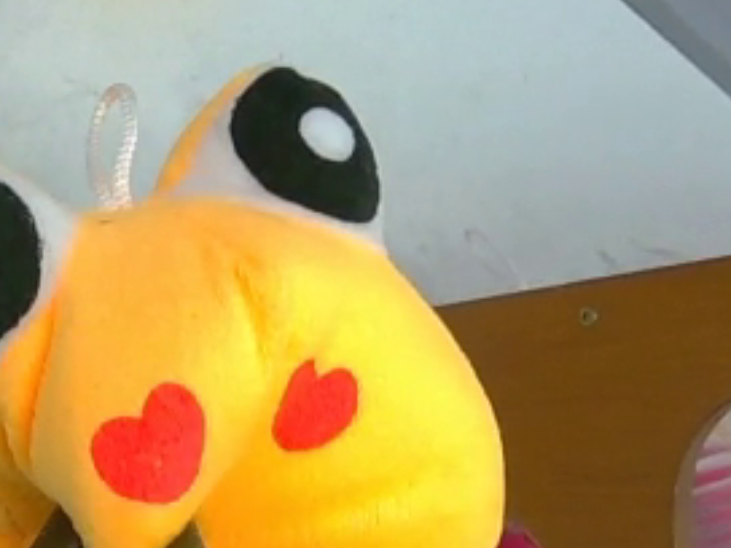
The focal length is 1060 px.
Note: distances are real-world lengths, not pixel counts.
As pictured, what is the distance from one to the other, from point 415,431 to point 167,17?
342 mm

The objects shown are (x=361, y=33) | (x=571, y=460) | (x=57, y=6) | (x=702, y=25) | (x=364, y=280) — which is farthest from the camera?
(x=702, y=25)

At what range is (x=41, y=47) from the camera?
0.414 meters

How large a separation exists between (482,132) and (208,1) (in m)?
0.175

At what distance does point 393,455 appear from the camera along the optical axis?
0.505 feet

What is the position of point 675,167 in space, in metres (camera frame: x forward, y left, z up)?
(0.701, -0.186, 0.062)

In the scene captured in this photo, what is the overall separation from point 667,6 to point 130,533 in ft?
2.214

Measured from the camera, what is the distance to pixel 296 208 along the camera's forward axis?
15.6 centimetres

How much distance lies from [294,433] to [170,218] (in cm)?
3.4

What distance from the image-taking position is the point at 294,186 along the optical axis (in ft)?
0.513

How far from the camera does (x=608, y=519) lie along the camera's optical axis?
36.3cm

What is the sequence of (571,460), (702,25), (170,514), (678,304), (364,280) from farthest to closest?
(702,25), (571,460), (678,304), (364,280), (170,514)

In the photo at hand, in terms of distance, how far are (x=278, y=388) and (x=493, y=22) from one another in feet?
1.615

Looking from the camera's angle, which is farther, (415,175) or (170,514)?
(415,175)

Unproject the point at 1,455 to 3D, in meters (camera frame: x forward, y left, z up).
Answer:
(0.123, 0.044, -0.022)

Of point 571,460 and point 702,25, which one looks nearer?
point 571,460

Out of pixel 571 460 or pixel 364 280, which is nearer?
pixel 364 280

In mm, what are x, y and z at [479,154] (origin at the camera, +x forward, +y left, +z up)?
(580, -57, 61)

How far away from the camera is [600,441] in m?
0.364

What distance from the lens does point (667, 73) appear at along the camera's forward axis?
71.0 cm

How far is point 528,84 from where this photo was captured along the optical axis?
0.615 meters

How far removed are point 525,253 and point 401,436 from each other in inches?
17.61

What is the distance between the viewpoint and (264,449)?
14.2cm
